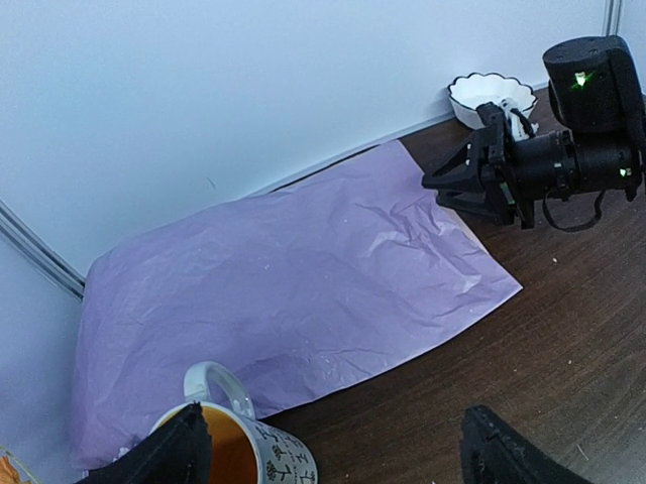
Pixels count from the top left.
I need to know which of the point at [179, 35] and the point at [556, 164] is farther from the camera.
The point at [179, 35]
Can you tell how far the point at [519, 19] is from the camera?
Roughly 428 millimetres
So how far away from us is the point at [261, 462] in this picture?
Roughly 157 millimetres
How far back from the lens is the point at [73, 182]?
Roughly 381 millimetres
